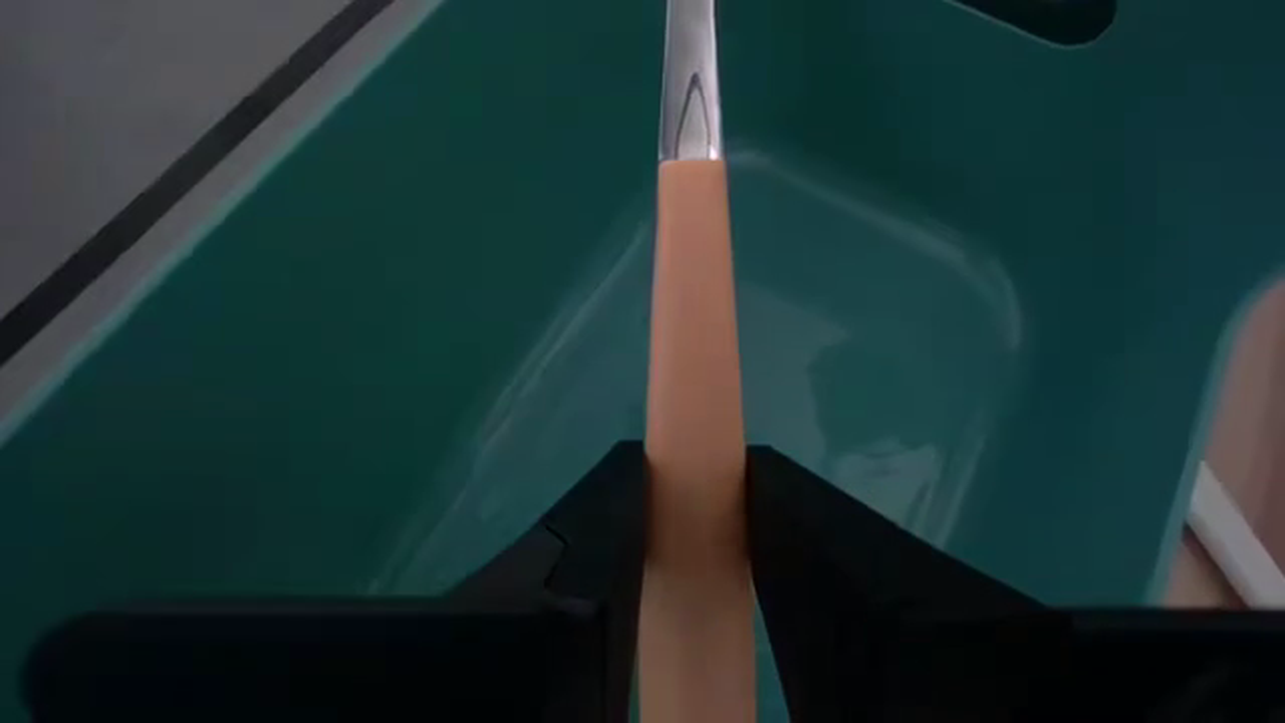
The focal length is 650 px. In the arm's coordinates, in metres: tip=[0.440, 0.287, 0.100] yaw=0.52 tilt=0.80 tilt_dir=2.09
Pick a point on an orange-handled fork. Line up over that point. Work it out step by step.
Orange-handled fork: pixel (691, 302)
Spot straight below the gripper: (707, 481)
Gap right in the image ≈ -0.003 m
Gap up in the image ≈ 0.025 m
Image right, in the arm's axes = (cos(yaw), sin(yaw)) = (cos(0.52), sin(0.52)) = (0.868, 0.497)
Image up, in the arm's axes = (-sin(yaw), cos(yaw)) = (-0.497, 0.868)
Move = gap right · image right + gap up · image up = -0.003 · (0.868, 0.497) + 0.025 · (-0.497, 0.868) = (-0.015, 0.020) m
New position = tip + move = (0.440, 0.287) + (-0.015, 0.020) = (0.425, 0.307) m
Length of the move = √((-0.015)² + 0.020²) = 0.025 m
Lined up before moving (within 0.02 m)? 0.025 ≥ 0.02, so no
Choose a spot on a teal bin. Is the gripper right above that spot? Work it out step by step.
Teal bin: pixel (302, 402)
Spot straight below the gripper: (707, 481)
Gap right in the image ≈ -0.086 m
Gap up in the image ≈ 0.024 m
Image right, in the arm's axes = (cos(yaw), sin(yaw)) = (cos(0.52), sin(0.52)) = (0.868, 0.497)
Image up, in the arm's axes = (-sin(yaw), cos(yaw)) = (-0.497, 0.868)
Move = gap right · image right + gap up · image up = -0.086 · (0.868, 0.497) + 0.024 · (-0.497, 0.868) = (-0.087, -0.022) m
New position = tip + move = (0.440, 0.287) + (-0.087, -0.022) = (0.353, 0.265) m
Length of the move = √((-0.087)² + (-0.022)²) = 0.090 m
Lined up (within 0.02 m)? 0.090 ≥ 0.02, so no
